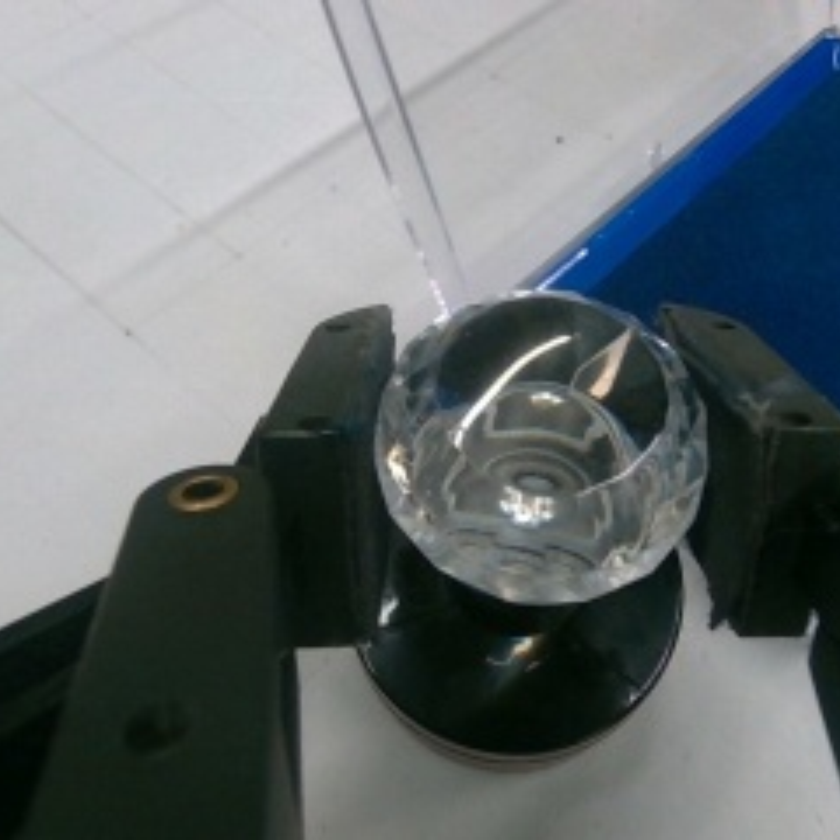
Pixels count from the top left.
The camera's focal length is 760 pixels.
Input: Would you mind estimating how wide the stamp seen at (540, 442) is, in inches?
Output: 1.3 inches.
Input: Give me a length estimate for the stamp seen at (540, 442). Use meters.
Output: 0.064 meters.
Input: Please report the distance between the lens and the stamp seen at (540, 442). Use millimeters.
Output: 90 millimeters.
